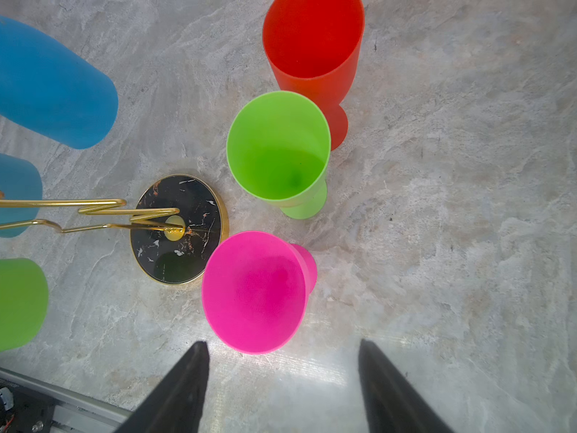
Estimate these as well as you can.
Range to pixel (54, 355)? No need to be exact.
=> Depth: 0.39 meters.
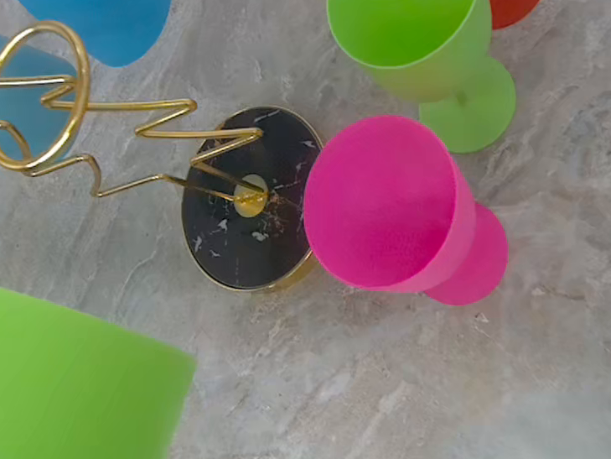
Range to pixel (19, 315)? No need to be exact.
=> Depth: 0.13 meters.
